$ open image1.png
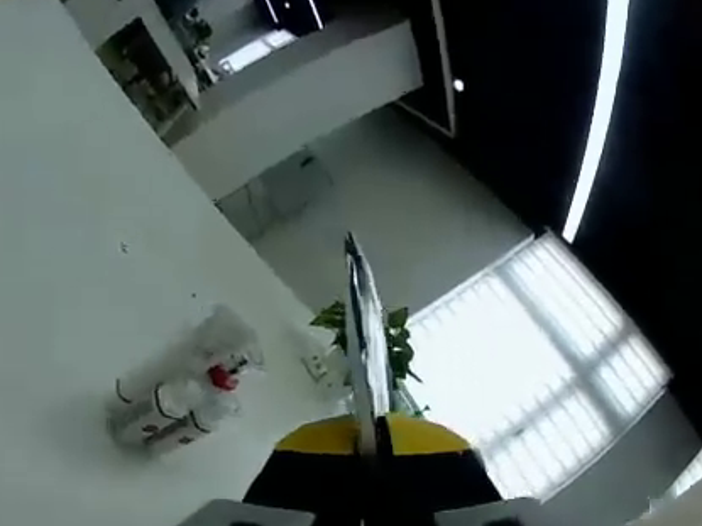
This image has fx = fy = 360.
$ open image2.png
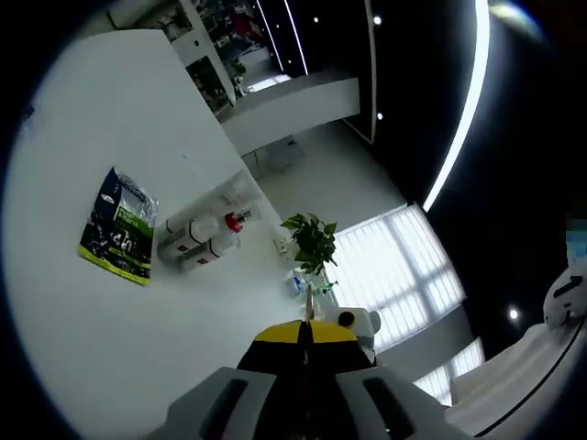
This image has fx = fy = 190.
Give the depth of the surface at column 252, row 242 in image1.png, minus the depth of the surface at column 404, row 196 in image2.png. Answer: 0.71 meters
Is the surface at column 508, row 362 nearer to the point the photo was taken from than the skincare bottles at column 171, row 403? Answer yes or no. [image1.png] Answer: no
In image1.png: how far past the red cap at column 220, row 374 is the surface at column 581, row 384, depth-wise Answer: 1.74 meters
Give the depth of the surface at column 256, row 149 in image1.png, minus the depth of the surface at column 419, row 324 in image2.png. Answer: 0.80 meters
